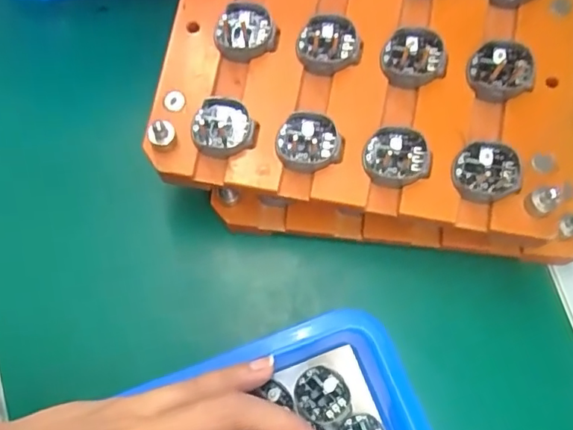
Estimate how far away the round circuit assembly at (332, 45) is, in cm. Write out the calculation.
Edge pixels: (296, 45), (361, 45)
Physical span ≈ 3.0 cm
Apparent span = 361 − 296 = 65 px
Focal length ≈ 540 px
Distance from the camera = focal length × physical span / apparent span = 540 × 3.0 / 65 = 24.9 cm
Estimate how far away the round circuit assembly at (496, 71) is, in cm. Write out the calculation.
Edge pixels: (466, 71), (535, 71)
Physical span ≈ 3.1 cm
Apparent span = 535 − 466 = 69 px
Distance from the camera = focal length × physical span / apparent span = 540 × 3.1 / 69 = 24.3 cm
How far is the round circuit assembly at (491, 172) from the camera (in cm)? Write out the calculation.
Edge pixels: (451, 172), (521, 172)
Physical span ≈ 3.0 cm
Apparent span = 521 − 451 = 70 px
Distance from the camera = focal length × physical span / apparent span = 540 × 3.0 / 70 = 23.1 cm
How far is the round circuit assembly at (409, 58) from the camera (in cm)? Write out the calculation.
Edge pixels: (380, 59), (447, 59)
Physical span ≈ 3.1 cm
Apparent span = 447 − 380 = 67 px
Distance from the camera = focal length × physical span / apparent span = 540 × 3.1 / 67 = 25.0 cm
